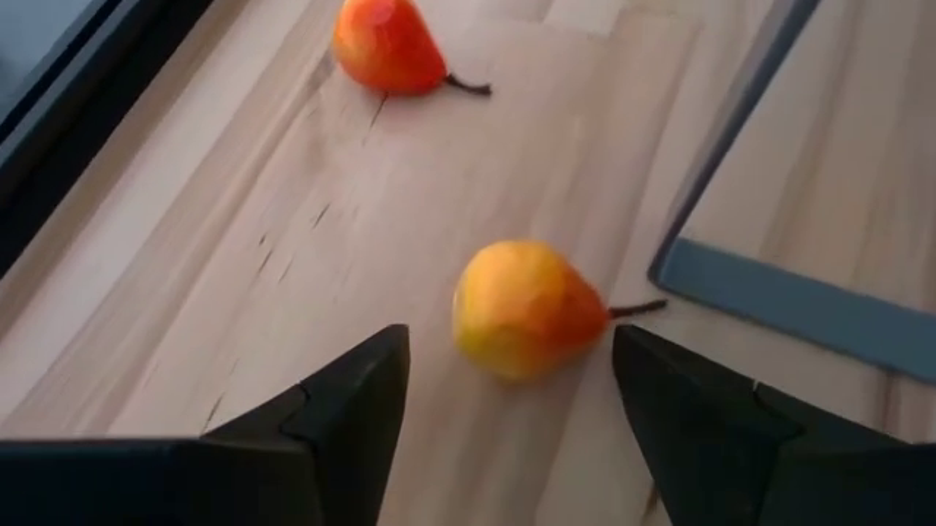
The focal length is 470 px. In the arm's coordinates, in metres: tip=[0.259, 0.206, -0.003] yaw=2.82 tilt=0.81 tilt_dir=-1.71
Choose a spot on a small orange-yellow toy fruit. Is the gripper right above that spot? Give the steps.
Small orange-yellow toy fruit: at (531, 314)
Where the gripper would land: (515, 349)
Offset right in the picture ≈ 0.004 m
Offset up in the picture ≈ 0.003 m
Picture right, in the arm's axes = (cos(yaw), sin(yaw)) = (cos(2.82), sin(2.82)) = (-0.949, 0.316)
Picture up, in the arm's axes = (-sin(yaw), cos(yaw)) = (-0.316, -0.949)
Move = offset right × picture right + offset up × picture up = 0.004 × (-0.949, 0.316) + 0.003 × (-0.316, -0.949) = (-0.005, -0.002) m
New position = tip + move = (0.259, 0.206) + (-0.005, -0.002) = (0.254, 0.204) m
Distance to move = √((-0.005)² + (-0.002)²) = 0.005 m
Lined up (within 0.02 m)? 0.005 < 0.02, so yes
